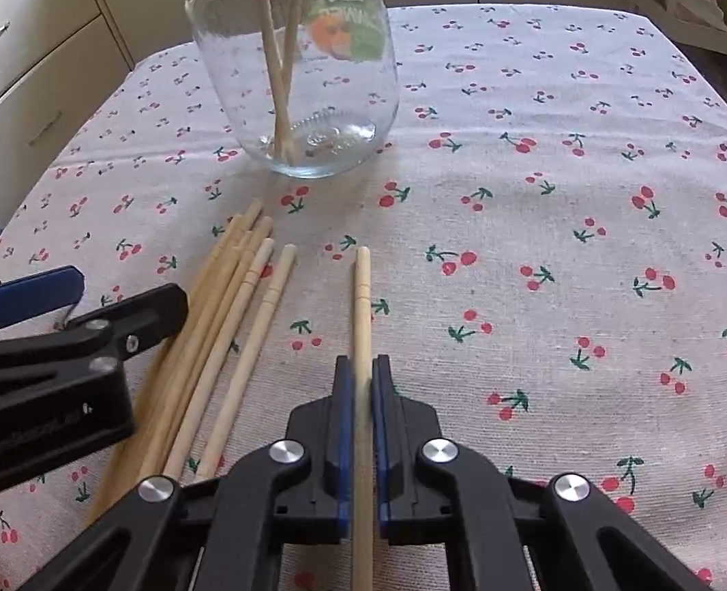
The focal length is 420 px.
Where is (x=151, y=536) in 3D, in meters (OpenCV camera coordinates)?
(-0.034, 0.040, 0.054)

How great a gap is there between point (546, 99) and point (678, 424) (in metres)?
0.18

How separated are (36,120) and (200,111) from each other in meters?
1.03

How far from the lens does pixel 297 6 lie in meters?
0.12

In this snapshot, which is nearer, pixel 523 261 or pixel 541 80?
pixel 523 261

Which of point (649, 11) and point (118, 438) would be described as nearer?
point (118, 438)

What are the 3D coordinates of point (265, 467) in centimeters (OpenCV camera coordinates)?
(-1.8, 3.3, 7.3)

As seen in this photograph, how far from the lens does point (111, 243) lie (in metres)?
0.19

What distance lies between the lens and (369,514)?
107 mm

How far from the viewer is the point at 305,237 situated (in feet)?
0.56

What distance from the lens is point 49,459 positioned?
69mm

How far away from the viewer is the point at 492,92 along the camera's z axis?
20.7cm

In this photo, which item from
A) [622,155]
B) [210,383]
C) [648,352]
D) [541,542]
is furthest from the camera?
[622,155]

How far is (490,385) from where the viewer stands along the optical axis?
0.12 m

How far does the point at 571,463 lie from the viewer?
4.02 inches

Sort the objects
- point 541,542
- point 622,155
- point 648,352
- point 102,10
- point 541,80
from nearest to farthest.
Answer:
1. point 541,542
2. point 648,352
3. point 622,155
4. point 541,80
5. point 102,10

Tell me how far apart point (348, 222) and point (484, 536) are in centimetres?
13.5

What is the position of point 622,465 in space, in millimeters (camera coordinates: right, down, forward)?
(74, 50, 97)

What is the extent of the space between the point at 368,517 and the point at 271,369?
59 millimetres

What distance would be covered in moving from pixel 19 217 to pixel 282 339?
25.6cm

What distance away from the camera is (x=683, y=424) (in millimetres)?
97

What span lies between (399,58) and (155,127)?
0.582ft

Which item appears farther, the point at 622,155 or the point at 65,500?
the point at 622,155
